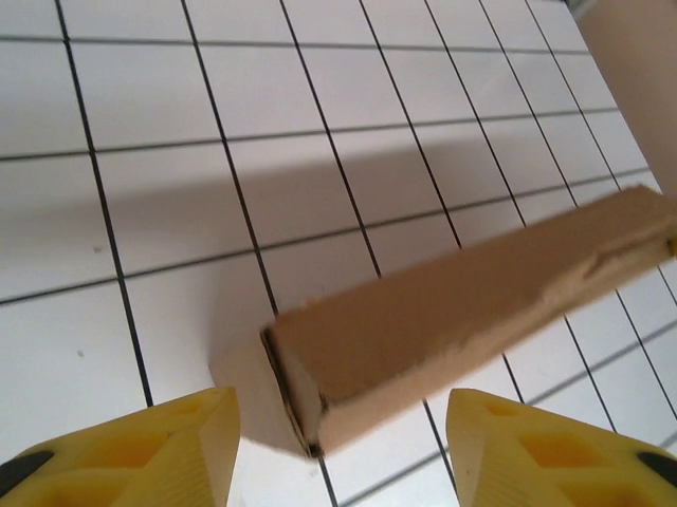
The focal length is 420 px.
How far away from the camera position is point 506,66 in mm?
542

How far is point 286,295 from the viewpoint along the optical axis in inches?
13.06

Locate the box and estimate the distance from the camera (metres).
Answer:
(455, 306), 0.168 metres

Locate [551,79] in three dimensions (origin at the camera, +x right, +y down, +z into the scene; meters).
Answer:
(0.297, -0.243, 0.572)

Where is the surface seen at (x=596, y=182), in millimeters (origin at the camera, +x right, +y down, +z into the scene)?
(336, -96, 537)

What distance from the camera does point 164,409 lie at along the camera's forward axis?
7.9 centimetres

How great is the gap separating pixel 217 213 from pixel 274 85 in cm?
14.5

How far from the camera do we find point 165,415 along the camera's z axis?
0.076 meters

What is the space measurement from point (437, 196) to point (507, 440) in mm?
376

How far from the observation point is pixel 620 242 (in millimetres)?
217

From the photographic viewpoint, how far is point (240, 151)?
0.356 meters

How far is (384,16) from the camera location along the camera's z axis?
0.480 metres

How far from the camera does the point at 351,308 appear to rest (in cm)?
16.5

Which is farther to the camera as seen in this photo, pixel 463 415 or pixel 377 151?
pixel 377 151

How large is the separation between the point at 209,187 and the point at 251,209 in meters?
0.037

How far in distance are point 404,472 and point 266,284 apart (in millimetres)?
181

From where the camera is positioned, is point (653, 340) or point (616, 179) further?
point (616, 179)

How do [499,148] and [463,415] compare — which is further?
[499,148]
